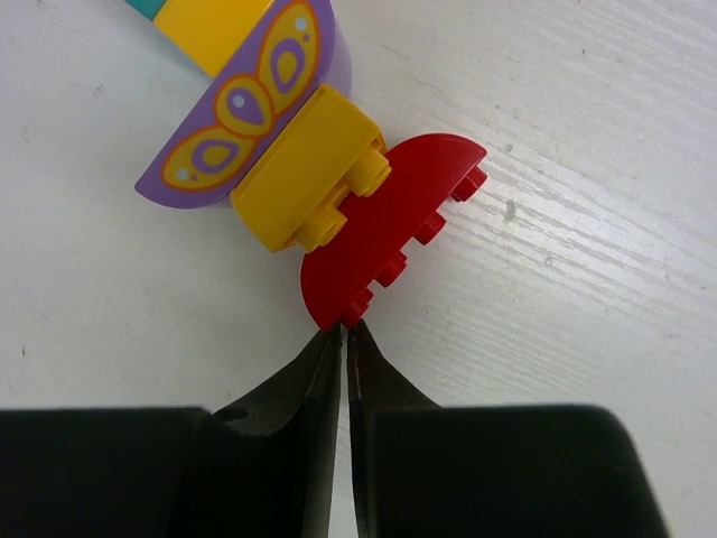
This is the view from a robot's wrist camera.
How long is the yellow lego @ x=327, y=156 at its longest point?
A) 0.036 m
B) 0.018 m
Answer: A
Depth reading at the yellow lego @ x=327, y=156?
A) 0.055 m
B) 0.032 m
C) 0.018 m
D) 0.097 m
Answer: D
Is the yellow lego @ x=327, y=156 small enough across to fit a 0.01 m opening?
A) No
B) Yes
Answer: A
